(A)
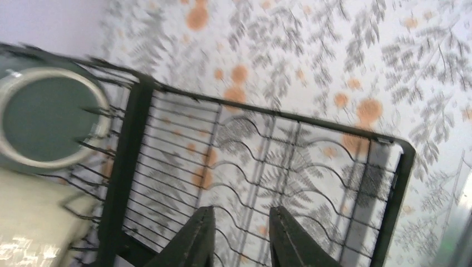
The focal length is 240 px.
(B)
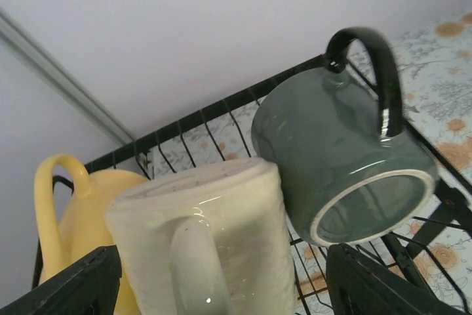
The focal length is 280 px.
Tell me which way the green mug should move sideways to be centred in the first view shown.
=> right
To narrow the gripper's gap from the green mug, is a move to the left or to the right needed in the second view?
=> right
